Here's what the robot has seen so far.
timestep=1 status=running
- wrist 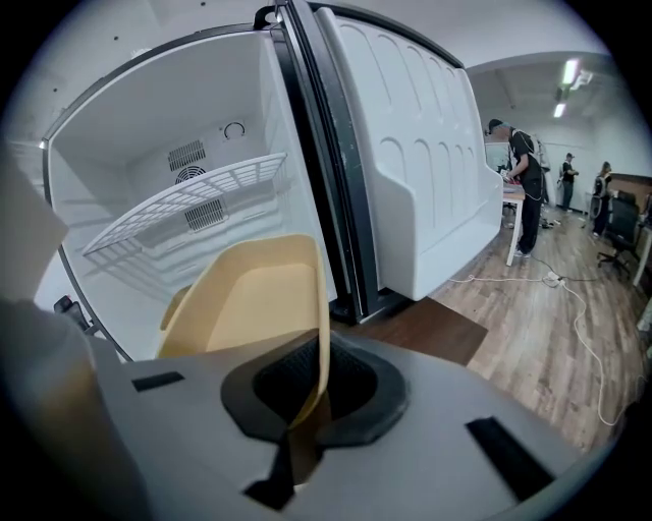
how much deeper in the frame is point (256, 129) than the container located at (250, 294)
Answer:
0.120 m.
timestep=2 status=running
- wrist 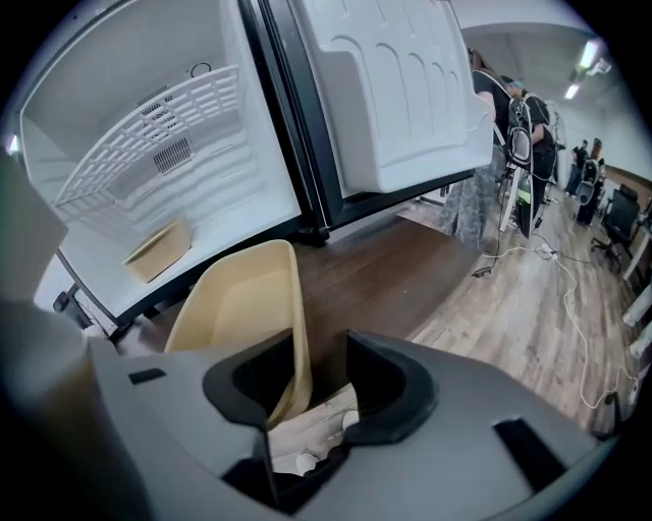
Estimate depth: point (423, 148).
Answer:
0.182 m.
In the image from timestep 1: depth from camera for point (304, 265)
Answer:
0.175 m.
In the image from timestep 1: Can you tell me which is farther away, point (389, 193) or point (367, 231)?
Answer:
Point (367, 231).
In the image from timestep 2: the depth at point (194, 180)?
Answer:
0.270 m.
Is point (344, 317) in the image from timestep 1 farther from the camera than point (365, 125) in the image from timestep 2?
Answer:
Yes.
